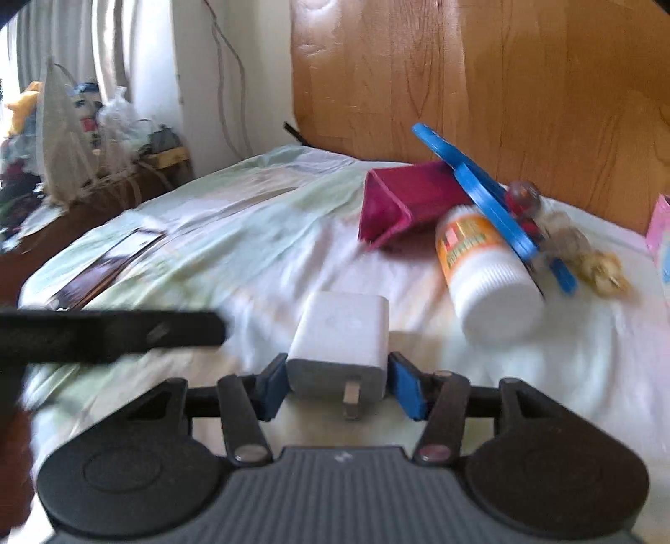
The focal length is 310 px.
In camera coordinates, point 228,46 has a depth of 54 cm.
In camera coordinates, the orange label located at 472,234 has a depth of 19 cm.
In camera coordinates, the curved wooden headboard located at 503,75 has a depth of 30 cm.
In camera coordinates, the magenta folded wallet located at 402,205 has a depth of 21 cm.
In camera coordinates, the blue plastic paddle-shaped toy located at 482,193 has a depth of 19 cm.
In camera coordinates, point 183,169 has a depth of 64 cm.
